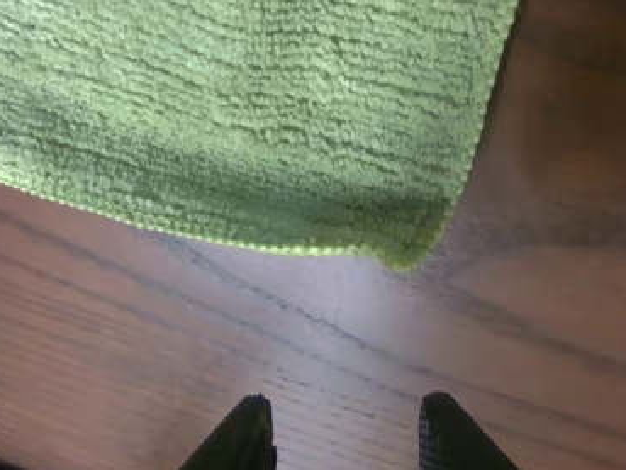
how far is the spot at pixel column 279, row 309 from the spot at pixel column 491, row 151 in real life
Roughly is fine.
0.07 m
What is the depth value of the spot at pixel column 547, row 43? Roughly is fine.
0.11 m
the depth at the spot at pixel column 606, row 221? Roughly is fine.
0.12 m
